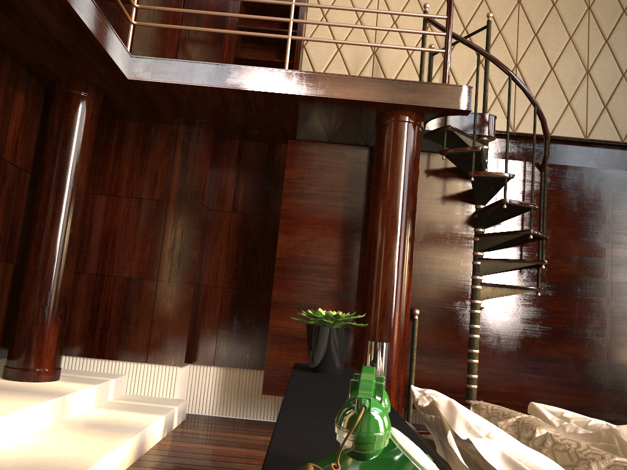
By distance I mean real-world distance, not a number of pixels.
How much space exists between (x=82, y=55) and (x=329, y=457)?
3.21 m

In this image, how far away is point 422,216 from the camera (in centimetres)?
383

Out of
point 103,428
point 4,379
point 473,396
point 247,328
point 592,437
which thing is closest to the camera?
point 592,437

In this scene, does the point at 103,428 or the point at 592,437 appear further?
the point at 103,428

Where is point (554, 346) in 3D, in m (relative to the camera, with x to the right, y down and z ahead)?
(1.64, 0.76, 3.71)

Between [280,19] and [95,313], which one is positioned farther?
[95,313]

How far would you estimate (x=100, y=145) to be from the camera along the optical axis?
4212 mm

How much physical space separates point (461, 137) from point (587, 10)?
82.4 inches

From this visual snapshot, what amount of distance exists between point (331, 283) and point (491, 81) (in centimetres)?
228

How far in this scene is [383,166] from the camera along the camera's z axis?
3.52 meters

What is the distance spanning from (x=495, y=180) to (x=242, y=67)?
5.85ft

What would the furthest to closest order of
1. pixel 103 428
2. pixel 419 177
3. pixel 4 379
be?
pixel 419 177, pixel 4 379, pixel 103 428

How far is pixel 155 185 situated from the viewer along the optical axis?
13.7 ft

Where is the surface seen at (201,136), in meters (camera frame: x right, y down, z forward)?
(-0.88, -0.77, 4.23)

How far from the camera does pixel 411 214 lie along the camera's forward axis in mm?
3482

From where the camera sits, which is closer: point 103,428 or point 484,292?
point 103,428

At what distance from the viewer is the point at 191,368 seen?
423cm

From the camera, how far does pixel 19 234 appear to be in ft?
11.7

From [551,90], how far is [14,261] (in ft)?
14.1

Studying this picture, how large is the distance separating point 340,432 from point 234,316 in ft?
12.7

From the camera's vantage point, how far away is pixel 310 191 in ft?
12.6

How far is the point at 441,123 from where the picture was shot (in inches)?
152

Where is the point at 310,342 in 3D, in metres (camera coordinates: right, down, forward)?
(-0.01, 0.34, 1.74)
